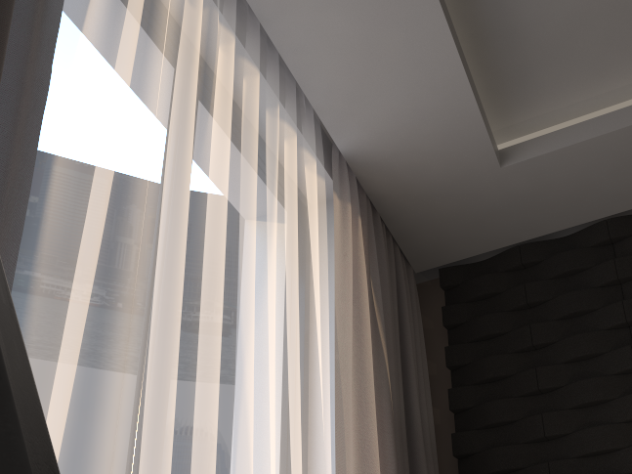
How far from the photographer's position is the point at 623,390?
10.5ft

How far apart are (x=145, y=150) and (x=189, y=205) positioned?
240 mm

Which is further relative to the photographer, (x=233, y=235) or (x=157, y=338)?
(x=233, y=235)

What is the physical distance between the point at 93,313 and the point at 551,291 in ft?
7.70

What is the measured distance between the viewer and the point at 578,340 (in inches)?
132

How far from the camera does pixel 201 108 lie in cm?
227

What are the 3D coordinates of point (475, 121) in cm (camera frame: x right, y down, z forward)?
(58, -42, 308)

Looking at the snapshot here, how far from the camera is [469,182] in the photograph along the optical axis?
338 cm

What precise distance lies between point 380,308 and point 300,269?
0.54 m

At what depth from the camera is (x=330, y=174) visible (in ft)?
11.1

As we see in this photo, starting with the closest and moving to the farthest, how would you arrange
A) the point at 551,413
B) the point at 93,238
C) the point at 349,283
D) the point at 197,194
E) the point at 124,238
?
the point at 93,238 < the point at 124,238 < the point at 197,194 < the point at 349,283 < the point at 551,413

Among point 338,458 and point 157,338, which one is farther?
point 338,458

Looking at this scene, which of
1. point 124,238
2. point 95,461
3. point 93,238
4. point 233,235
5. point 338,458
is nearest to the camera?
point 95,461

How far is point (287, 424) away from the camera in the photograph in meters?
2.36

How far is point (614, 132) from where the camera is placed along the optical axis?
10.2ft

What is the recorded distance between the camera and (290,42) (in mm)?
2791

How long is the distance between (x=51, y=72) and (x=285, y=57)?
1.31m

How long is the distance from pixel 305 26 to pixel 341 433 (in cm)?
127

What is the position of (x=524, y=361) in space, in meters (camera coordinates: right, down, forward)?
(0.87, 0.52, 3.50)

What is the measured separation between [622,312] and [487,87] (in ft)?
3.44

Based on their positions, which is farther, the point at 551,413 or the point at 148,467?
the point at 551,413

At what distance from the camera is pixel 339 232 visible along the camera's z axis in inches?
122

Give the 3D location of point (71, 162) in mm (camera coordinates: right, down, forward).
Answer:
(-456, -139, 1713)
